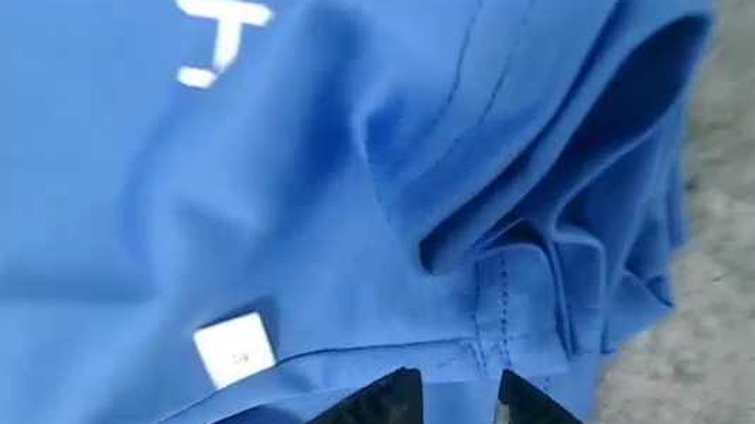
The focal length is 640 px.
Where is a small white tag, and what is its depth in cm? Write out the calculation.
Location: (233, 348)
Edges: (203, 361), (266, 336)
Apparent size = √((266 − 203)² + (361 − 336)²) = 68 px
Actual size ≈ 1.8 cm
Distance from the camera = focal length × actual size / apparent size = 640 × 1.8 / 68 = 16.9 cm
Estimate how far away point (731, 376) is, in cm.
17.3
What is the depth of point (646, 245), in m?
0.141
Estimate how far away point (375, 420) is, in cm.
11.6
